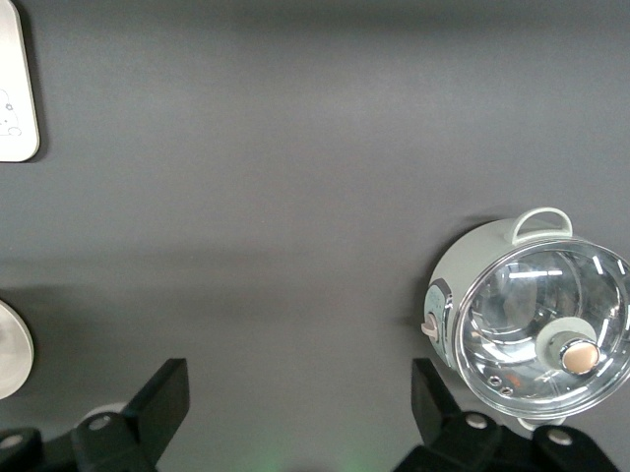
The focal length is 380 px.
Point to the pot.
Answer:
(533, 328)

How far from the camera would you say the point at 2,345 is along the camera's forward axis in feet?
1.986

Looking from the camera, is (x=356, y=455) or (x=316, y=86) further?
(x=356, y=455)

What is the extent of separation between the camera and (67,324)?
23.93 inches

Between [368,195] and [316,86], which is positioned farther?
[368,195]

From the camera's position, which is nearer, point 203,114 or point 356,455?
point 203,114

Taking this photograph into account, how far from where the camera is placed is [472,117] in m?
0.529

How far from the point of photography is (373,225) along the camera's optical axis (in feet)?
1.857

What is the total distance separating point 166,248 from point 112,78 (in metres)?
0.249

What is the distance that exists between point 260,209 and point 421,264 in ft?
0.842

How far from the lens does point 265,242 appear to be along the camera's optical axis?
22.57 inches

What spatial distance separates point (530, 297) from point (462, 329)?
0.498 feet

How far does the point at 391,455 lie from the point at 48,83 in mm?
792

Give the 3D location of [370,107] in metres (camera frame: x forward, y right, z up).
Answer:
(0.527, 0.073, 0.180)

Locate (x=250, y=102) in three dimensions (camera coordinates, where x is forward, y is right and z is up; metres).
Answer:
(0.526, -0.093, 0.187)

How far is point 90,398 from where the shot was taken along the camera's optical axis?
0.640 metres

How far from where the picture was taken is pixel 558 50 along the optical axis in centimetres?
50.8

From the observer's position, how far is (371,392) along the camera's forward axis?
634 millimetres
